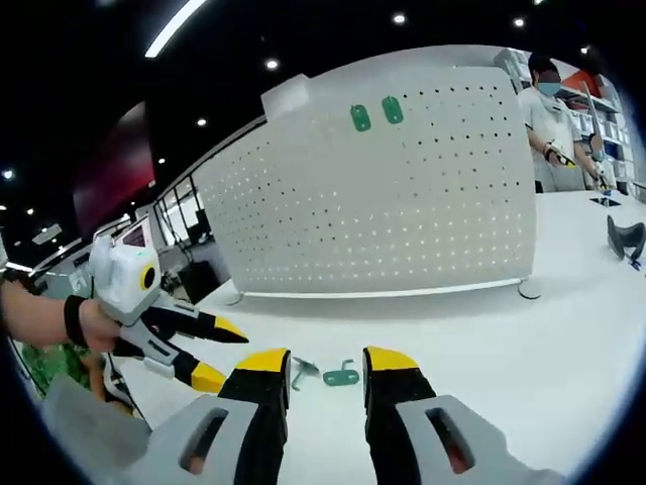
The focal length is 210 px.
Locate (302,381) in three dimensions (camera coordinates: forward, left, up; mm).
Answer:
(248, 32, -178)

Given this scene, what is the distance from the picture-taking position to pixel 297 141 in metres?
0.337

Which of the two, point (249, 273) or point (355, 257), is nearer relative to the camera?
point (355, 257)

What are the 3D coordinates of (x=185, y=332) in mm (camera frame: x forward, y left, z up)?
(196, 165, -98)

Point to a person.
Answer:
(550, 122)

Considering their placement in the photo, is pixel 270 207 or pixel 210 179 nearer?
pixel 270 207

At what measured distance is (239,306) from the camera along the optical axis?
50.8 cm

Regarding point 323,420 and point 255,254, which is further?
point 255,254

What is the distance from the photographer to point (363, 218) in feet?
1.144

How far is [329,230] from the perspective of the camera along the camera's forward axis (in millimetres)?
383

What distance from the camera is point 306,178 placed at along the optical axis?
359 millimetres

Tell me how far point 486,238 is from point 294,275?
1.260 ft

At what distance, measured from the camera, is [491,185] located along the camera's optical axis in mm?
243

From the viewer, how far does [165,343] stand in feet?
0.485

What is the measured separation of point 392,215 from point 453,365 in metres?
0.239

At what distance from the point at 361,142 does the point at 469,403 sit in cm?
37.4

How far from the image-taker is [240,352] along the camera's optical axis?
332 millimetres

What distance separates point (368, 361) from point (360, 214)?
284mm
